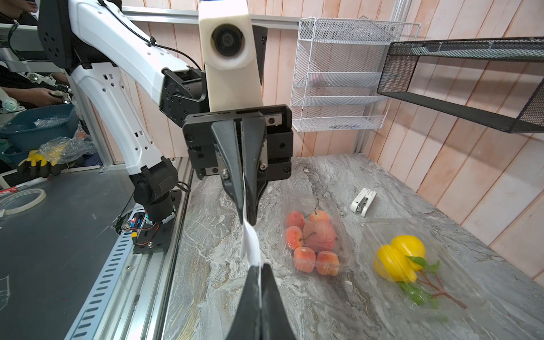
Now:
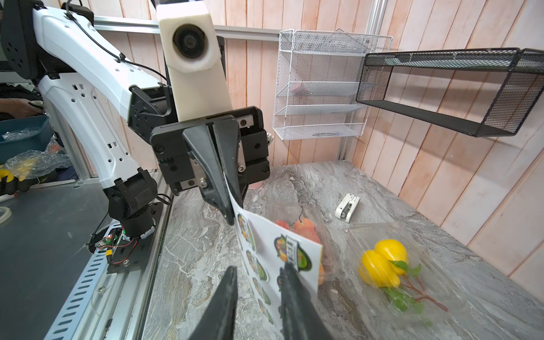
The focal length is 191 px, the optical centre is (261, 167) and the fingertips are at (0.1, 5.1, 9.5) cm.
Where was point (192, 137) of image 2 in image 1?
[219, 132]
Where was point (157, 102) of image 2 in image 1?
[190, 84]
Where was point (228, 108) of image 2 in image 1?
[258, 104]
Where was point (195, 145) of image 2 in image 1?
[221, 141]
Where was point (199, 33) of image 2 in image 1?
[236, 32]
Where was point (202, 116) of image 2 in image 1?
[233, 109]
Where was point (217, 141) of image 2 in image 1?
[242, 139]
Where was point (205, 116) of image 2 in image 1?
[236, 109]
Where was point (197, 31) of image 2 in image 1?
[236, 30]
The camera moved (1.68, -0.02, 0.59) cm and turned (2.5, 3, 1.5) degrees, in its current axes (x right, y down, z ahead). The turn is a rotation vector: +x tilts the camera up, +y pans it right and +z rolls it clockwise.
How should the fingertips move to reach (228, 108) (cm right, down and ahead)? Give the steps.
Match in image 1: (258, 104)
Lens distortion: small
Corrected for the turn = (258, 104) rotated by (-2.5, -3, -1.5) degrees = (247, 113)
Parallax in x = 247 − 228 = 19 px
Pixels from centre = 247 − 261 = -14 px
Depth = (focal length × move right − pixels from centre × move ahead) / parallax = (191 × 1.68 − (-14) × 0.59) / 19 = (320.88 − (-8.26)) / 19 = 329.14 / 19 = 17.3 cm
Right of the camera ≈ -3.0 cm
Down from the camera ≈ -5.0 cm
From the fingertips = (right, down, depth) − fingertips = (-3.0, -5.0, 17.3) − (0.1, 5.1, 9.5) = (-3.1, -10.1, 7.8) cm
If I closed now, would that point be between the fingertips? no
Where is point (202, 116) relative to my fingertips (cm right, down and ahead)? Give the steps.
Match in image 1: (233, 109)
Lens distortion: small
Corrected for the turn = (233, 109) rotated by (-2.5, -3, -1.5) degrees = (222, 118)
Parallax in x = 222 − 202 = 20 px
Pixels from centre = 222 − 261 = -39 px
Depth = (focal length × move right − pixels from centre × move ahead) / parallax = (191 × 1.68 − (-39) × 0.59) / 20 = (320.88 − (-23.01)) / 20 = 343.89 / 20 = 17.2 cm
Right of the camera ≈ -5.3 cm
Down from the camera ≈ -4.3 cm
From the fingertips = (right, down, depth) − fingertips = (-5.3, -4.3, 17.2) − (0.1, 5.1, 9.5) = (-5.4, -9.4, 7.7) cm
If I closed now, would that point be between the fingertips? no
